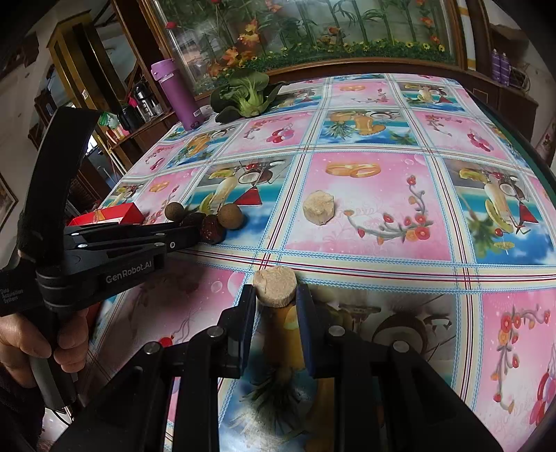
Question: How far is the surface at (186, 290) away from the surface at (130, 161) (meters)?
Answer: I get 2.221 m.

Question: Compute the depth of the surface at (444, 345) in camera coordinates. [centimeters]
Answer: That's 7.9 cm.

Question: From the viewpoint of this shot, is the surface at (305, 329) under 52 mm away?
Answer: No.

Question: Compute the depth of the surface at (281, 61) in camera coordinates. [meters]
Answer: I'd estimate 0.954 m.

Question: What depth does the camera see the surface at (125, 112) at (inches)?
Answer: It's about 46.3 in away.

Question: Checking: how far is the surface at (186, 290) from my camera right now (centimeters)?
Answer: That's 15.7 cm.

